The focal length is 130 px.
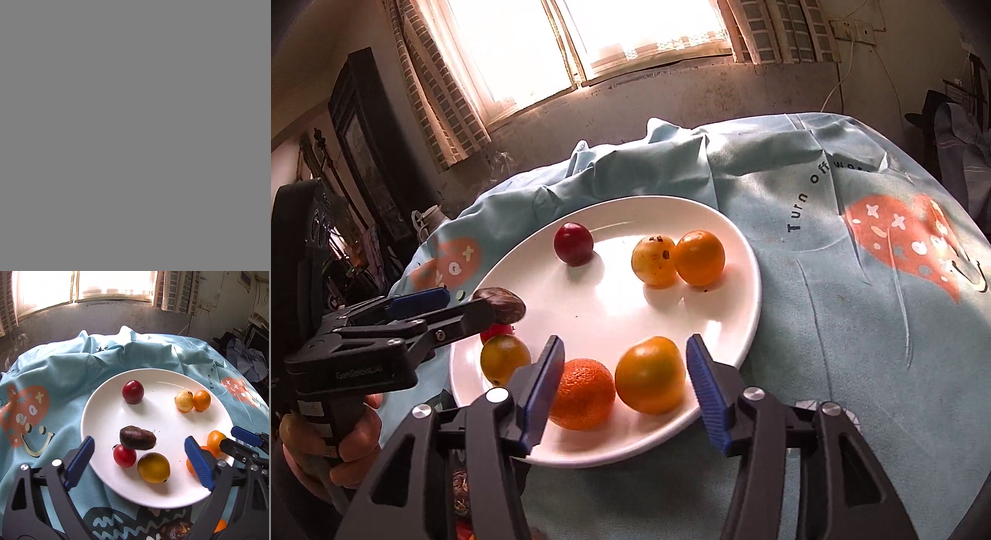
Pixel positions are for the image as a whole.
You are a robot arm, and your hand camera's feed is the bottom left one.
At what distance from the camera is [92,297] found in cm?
57.3

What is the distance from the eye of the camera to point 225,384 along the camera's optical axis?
11.98 inches

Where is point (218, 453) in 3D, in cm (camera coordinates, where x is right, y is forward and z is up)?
(12.6, 15.2, -7.4)

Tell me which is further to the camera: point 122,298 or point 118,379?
point 122,298

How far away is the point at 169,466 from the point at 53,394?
23.4 cm

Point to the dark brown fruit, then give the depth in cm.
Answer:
(138, 438), 12.7 cm

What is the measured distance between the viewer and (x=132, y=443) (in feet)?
0.422

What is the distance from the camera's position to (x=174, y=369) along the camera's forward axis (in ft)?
0.990

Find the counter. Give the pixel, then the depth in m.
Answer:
[42,374], 0.193 m

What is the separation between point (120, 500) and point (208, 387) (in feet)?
1.010

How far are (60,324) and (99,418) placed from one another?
0.893m

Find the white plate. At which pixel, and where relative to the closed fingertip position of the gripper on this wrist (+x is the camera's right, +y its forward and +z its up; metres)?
[101,407], offset (-0.058, 0.075, 0.027)

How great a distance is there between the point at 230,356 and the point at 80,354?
107.0 cm

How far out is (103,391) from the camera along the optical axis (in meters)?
0.217

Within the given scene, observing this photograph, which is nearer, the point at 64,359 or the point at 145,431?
the point at 145,431

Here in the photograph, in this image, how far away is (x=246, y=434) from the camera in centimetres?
13.4

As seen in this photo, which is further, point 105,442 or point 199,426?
point 199,426

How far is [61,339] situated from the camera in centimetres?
74.9

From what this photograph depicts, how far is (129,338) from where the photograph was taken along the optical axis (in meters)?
0.385

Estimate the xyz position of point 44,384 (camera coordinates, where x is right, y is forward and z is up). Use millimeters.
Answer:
(-174, 198, 39)

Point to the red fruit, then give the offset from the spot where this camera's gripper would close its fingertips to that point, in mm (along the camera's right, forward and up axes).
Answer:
(124,455), offset (-16, 15, -30)
